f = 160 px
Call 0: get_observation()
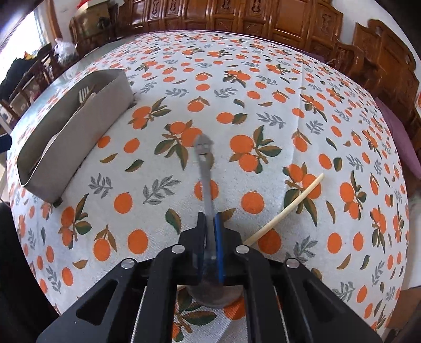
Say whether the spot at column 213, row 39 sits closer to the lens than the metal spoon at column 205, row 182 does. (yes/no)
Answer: no
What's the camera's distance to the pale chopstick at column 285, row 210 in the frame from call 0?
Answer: ~12.9 centimeters
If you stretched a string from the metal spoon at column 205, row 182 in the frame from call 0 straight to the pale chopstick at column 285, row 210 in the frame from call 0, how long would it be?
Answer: ~7.6 centimeters
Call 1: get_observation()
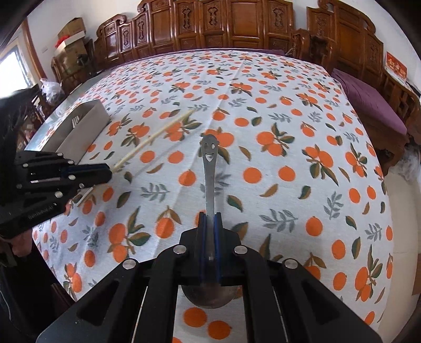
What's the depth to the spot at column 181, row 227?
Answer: ~15.2 centimeters
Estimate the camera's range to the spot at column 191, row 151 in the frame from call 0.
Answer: ~16.2 centimeters
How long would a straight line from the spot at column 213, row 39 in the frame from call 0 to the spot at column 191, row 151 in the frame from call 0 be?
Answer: ~45.0 centimeters
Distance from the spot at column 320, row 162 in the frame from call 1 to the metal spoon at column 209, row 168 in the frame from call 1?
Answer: ~14.8 centimeters
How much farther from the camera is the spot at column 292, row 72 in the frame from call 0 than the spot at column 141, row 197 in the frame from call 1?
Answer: 8.4 centimeters
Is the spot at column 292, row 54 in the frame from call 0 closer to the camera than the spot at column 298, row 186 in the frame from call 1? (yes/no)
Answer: no
